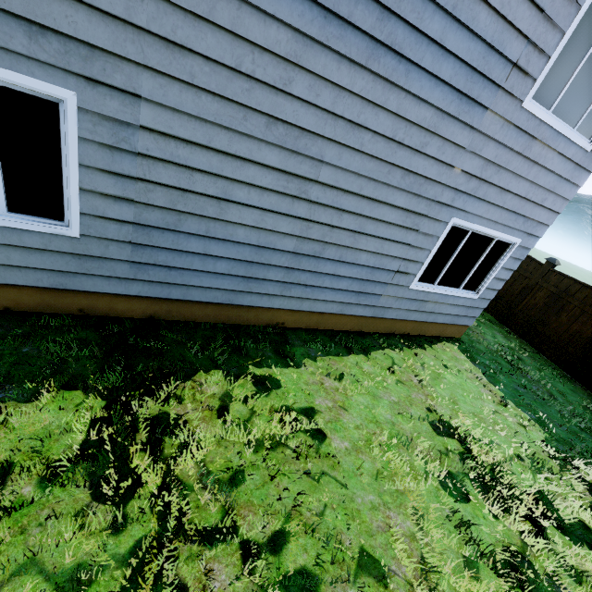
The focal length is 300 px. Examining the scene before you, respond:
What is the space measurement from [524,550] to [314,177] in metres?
4.84

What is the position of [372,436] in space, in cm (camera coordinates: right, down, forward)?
(99, 181, 382)

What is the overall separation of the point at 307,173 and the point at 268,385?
277 cm

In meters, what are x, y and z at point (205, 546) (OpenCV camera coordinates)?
(-0.72, 1.99, 2.36)

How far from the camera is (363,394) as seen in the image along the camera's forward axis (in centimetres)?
441

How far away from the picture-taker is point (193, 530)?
2412 mm

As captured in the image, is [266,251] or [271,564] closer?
[271,564]

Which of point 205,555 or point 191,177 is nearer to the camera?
point 205,555

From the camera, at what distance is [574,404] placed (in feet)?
20.8

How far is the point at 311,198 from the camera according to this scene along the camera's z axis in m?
3.85

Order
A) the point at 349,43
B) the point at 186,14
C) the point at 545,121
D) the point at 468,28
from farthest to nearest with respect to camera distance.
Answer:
1. the point at 545,121
2. the point at 468,28
3. the point at 349,43
4. the point at 186,14

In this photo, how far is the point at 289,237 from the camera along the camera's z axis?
409 centimetres

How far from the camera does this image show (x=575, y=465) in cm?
468

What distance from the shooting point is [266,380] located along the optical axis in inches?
158

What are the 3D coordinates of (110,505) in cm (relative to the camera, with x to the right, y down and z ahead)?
(-148, 168, 237)

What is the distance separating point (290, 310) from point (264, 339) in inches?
26.9

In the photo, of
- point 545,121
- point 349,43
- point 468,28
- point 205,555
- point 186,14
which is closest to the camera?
point 205,555

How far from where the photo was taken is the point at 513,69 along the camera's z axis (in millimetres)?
3717

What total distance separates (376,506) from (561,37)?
5949mm

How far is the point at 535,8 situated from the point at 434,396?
5.22 metres

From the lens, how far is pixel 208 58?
108 inches

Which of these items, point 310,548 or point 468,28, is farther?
point 468,28

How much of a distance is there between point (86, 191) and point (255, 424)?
3088mm
